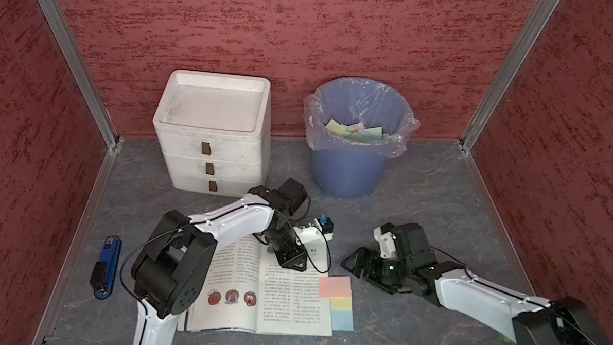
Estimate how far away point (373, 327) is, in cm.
85.7
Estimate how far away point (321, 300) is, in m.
0.886
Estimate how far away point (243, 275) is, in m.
0.884
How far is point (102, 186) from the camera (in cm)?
114.6
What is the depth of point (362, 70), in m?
1.064
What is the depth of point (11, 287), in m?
0.796
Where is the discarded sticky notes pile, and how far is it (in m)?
(356, 130), 1.061 m
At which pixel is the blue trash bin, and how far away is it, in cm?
(349, 169), 98.3 cm
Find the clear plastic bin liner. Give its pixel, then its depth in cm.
(348, 114), 106.3 cm
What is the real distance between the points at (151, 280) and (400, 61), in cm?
86.9
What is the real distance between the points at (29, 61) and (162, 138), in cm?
33.7
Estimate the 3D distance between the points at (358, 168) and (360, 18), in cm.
38.1
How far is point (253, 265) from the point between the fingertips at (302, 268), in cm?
11.9
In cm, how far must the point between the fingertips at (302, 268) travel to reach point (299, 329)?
13.8
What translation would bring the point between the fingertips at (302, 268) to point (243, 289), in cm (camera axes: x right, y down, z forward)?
-14.0, 4.0, -3.8
